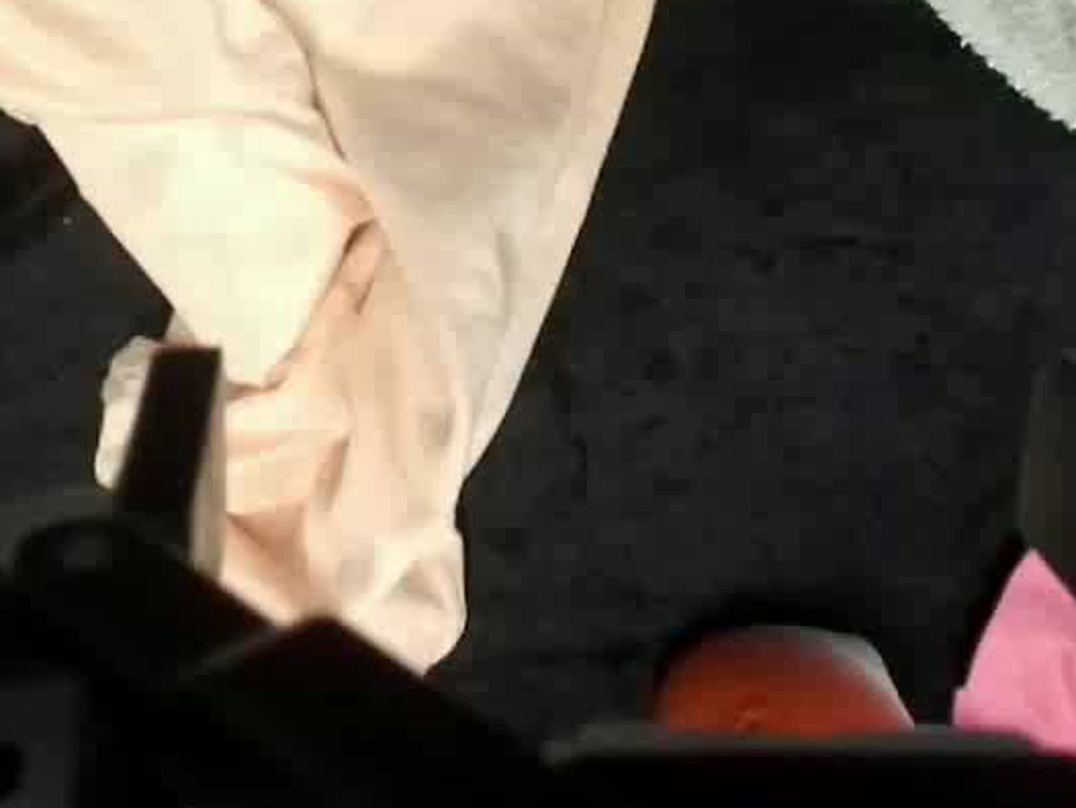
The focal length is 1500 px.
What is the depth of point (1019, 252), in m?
0.436
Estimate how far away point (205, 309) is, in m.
0.388
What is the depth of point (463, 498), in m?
0.475
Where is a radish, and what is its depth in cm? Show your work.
Position in the image: (778, 684)
Opposite edges: (661, 683), (892, 683)
Span in the image = 892 − 661 = 231 px
Physical span ≈ 6.9 cm
Distance from the camera = focal length × physical span ÷ span in the image = 1500 × 6.9 ÷ 231 = 44.8 cm
